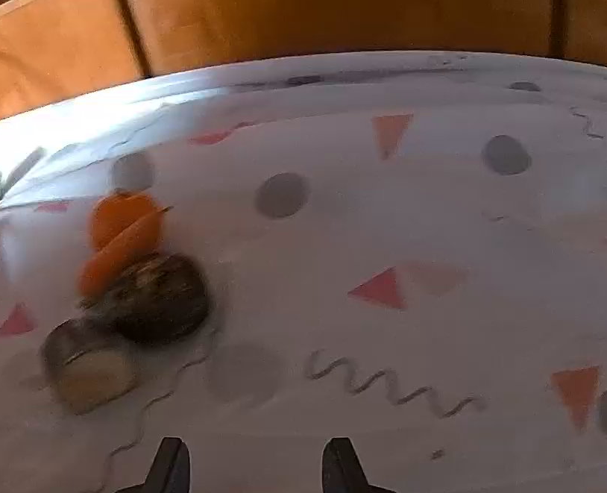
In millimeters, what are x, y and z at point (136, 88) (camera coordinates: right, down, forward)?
(-144, -147, 376)

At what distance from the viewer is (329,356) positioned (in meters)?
0.172

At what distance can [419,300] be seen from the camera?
0.190 meters

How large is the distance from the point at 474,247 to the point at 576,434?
0.102 m

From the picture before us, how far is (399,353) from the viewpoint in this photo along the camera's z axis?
6.69 inches

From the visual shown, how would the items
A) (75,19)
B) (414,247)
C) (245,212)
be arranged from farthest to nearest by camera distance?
(75,19), (245,212), (414,247)

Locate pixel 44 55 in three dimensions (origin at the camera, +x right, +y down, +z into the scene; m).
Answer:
(-0.242, -0.199, 0.371)

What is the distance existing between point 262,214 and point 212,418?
120 millimetres

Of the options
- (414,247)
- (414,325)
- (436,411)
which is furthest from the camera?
(414,247)

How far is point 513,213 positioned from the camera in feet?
0.742

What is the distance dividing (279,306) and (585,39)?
15.67 inches

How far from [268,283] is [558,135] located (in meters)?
0.202

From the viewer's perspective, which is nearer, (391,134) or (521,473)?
(521,473)

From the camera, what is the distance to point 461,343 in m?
0.170

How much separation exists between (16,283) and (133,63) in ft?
0.839

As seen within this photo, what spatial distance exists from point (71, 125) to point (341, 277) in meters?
0.315

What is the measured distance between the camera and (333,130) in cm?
26.6

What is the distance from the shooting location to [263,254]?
0.728 ft

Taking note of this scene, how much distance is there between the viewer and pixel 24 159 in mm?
367

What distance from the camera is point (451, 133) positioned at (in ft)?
0.859

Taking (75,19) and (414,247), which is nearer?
(414,247)

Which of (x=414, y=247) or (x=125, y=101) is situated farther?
(x=125, y=101)

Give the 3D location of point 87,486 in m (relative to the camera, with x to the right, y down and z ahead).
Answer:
(-0.075, 0.082, 0.131)
